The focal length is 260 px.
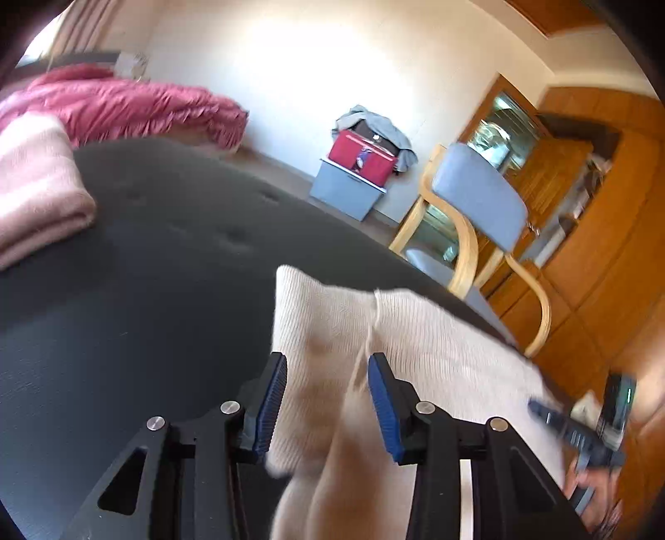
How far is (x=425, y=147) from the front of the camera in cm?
193.3

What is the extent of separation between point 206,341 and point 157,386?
0.045 metres

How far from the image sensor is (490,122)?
6.492 ft

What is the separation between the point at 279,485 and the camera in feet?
0.321

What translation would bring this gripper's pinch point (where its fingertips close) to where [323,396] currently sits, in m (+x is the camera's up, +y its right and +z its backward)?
(-0.026, -0.003, -0.007)

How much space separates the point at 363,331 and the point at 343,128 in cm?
193.9

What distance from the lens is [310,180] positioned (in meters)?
2.224

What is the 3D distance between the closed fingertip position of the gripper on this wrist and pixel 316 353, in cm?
2.7

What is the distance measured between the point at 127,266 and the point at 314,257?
0.185 meters

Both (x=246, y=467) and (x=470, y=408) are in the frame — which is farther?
(x=470, y=408)

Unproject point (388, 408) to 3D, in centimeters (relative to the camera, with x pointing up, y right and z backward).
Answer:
(-4.2, 2.1, -8.2)

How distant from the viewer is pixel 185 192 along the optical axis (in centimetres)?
25.0

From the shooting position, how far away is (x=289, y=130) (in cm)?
198.0

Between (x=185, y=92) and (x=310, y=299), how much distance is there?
1.466 metres

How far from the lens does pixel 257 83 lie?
170.5 cm

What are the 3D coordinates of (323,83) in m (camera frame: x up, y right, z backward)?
(1.785, -0.040, -1.693)

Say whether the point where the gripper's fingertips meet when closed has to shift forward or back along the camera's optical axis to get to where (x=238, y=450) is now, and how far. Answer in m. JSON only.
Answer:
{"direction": "back", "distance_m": 0.069}

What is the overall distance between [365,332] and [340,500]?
0.121m

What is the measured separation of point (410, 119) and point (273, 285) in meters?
2.310

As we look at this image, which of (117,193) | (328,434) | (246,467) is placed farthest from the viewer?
(117,193)

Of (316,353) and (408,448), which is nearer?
(408,448)

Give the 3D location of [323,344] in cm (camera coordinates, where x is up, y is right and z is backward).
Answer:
(-3.6, -0.3, -16.5)

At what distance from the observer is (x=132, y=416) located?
0.087m

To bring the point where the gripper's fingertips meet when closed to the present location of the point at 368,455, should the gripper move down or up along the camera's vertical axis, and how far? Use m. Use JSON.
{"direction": "down", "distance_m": 0.055}

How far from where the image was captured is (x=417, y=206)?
0.738 m

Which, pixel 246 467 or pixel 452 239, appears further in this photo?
pixel 452 239

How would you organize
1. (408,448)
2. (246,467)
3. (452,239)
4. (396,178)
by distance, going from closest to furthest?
(408,448)
(246,467)
(396,178)
(452,239)
